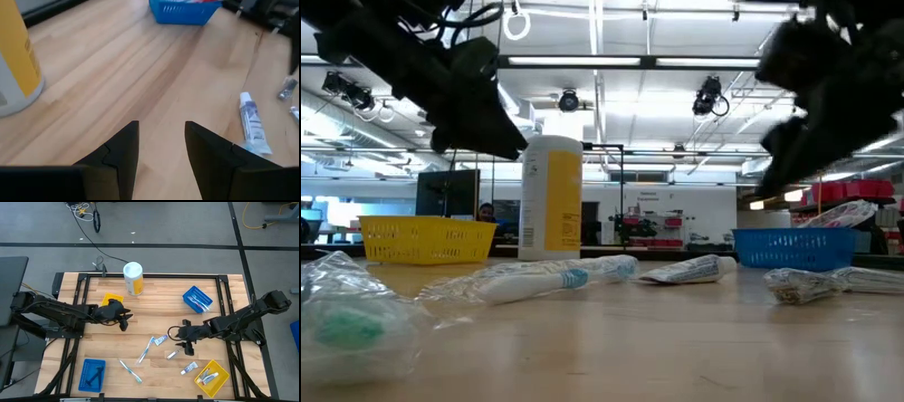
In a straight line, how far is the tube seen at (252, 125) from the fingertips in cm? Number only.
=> 22.8
